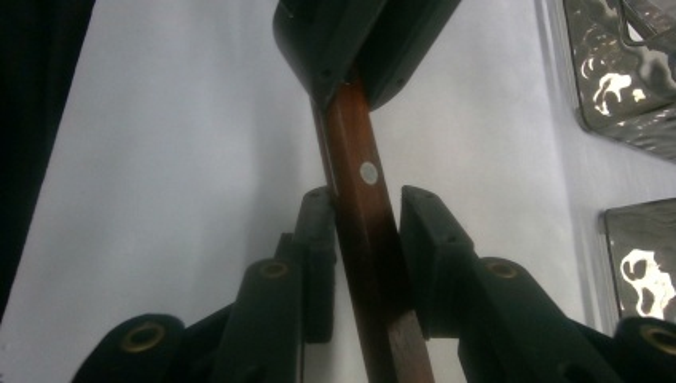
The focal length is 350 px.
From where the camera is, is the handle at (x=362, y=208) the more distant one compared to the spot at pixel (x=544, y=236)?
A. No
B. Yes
A
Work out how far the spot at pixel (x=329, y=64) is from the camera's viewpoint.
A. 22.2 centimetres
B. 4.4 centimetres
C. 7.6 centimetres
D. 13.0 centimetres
C
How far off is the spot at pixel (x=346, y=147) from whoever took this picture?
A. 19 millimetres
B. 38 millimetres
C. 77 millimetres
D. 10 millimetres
C
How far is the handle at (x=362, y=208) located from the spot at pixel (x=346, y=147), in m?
0.014 metres
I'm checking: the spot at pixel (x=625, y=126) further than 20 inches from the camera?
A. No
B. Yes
A
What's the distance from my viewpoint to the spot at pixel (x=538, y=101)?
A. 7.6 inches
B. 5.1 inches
A
